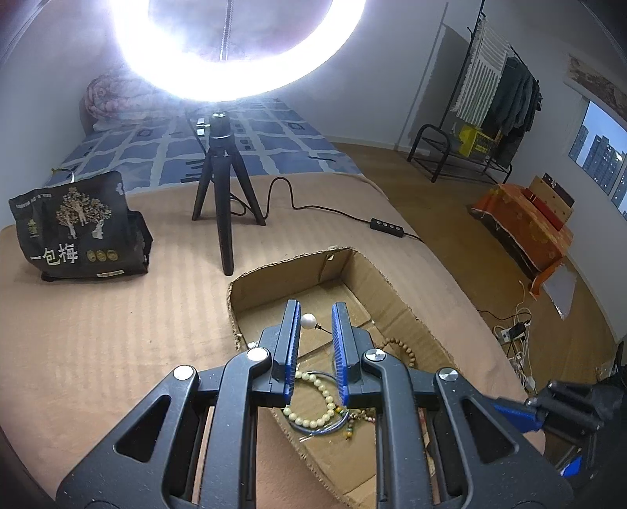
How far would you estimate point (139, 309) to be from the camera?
235 millimetres

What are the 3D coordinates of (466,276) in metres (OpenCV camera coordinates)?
(0.703, 0.136, 0.953)

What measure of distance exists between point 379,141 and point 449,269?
1.364 m

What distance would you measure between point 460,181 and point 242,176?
218.1 cm

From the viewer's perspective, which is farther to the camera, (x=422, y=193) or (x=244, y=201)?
(x=422, y=193)

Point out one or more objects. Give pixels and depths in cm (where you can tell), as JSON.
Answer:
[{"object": "black snack bag", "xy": [78, 227]}, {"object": "cream bead bracelet", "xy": [317, 403]}, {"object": "thin pin", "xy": [309, 321], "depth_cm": 12.1}, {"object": "black tripod", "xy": [223, 195], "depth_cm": 27.5}, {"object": "cardboard box", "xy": [381, 299], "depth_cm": 28.0}]

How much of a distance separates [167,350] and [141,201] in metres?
0.308

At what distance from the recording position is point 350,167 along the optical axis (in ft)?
2.168

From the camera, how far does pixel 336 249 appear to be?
0.289 meters

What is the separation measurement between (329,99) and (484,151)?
1.496 m

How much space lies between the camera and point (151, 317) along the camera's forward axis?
9.24 inches

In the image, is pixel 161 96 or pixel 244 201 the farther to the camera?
pixel 161 96

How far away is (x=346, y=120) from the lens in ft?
5.400

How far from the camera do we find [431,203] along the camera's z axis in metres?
1.370

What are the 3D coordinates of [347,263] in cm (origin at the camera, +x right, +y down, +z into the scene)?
(4.3, 2.1, 31.6)

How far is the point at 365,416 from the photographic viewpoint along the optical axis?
0.661ft

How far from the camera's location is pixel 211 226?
368 mm

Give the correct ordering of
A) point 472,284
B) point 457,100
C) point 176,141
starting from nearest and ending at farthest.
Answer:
1. point 176,141
2. point 472,284
3. point 457,100
